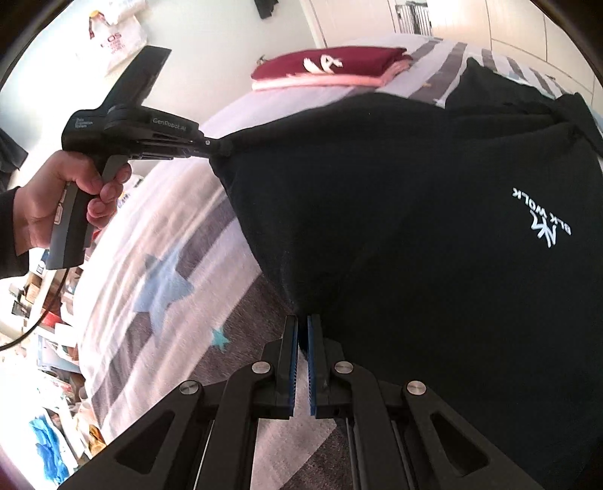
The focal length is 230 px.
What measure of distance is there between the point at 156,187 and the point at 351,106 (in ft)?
0.962

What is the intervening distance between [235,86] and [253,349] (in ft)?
6.312

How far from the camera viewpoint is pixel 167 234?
219mm

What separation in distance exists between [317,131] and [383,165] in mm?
74

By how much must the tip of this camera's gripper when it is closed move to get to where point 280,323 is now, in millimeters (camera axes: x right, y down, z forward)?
(-13, 0, 5)

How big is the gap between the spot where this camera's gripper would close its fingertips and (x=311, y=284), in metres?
0.024

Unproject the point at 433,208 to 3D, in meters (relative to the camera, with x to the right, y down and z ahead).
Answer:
(0.087, -0.035, 0.132)

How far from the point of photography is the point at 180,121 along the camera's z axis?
0.540 ft

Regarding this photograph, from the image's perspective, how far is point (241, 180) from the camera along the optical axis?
200 mm

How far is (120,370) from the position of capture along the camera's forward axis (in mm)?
153

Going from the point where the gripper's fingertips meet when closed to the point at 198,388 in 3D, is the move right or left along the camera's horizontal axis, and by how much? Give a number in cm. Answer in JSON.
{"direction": "left", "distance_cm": 3.4}

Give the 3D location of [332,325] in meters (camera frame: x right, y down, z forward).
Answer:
(0.017, 0.034, 0.121)

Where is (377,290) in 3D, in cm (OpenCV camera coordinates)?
(4.2, 1.6, 12.2)

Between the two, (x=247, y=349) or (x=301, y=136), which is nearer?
(x=247, y=349)

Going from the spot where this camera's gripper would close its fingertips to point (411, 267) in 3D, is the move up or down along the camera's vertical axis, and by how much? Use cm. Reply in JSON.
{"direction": "up", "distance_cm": 3.3}

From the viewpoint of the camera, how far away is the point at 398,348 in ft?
0.349

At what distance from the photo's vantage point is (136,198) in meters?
0.312

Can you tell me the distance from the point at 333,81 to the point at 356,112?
201mm

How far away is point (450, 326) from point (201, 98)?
1.863 meters

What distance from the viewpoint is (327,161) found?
0.175 m

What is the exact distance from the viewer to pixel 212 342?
141mm

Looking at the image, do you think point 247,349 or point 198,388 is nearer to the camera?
point 198,388

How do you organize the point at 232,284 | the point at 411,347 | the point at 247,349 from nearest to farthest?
the point at 411,347 < the point at 247,349 < the point at 232,284

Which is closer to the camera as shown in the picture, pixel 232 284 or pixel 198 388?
pixel 198 388

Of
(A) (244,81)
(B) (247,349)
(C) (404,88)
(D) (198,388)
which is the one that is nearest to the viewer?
(D) (198,388)

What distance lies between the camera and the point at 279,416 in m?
0.062
